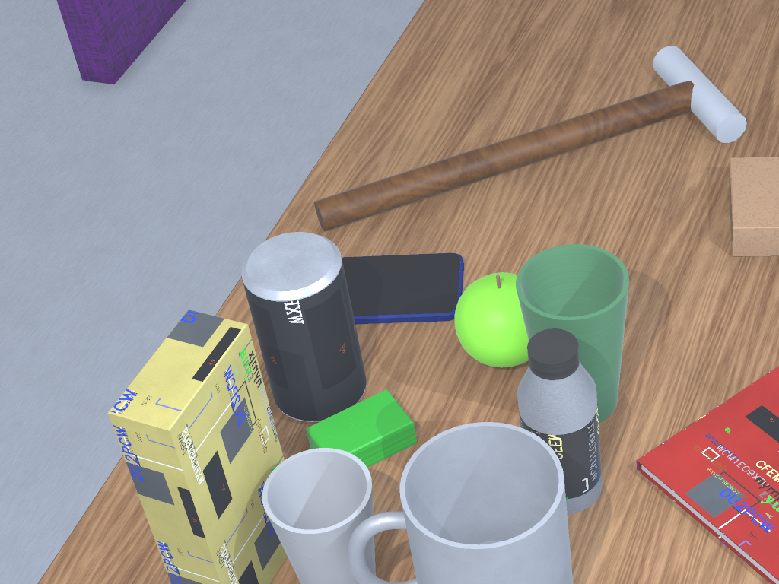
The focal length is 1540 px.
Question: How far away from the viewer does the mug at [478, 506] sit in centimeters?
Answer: 93.5 centimeters

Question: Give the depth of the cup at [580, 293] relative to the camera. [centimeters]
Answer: 101.3 centimeters

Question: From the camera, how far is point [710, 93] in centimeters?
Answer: 123.0 centimeters

